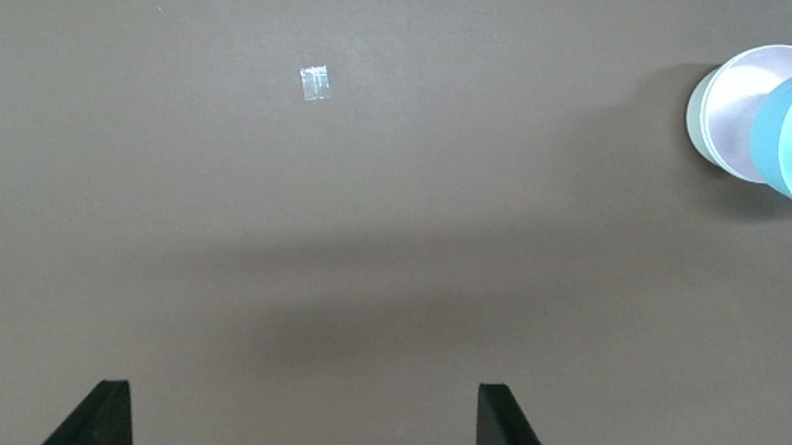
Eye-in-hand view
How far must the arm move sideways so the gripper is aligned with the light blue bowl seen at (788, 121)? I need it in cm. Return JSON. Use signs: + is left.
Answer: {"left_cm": -34.3}
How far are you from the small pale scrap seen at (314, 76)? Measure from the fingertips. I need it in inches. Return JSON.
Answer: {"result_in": 16.4}
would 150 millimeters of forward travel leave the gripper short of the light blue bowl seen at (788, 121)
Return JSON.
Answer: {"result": true}
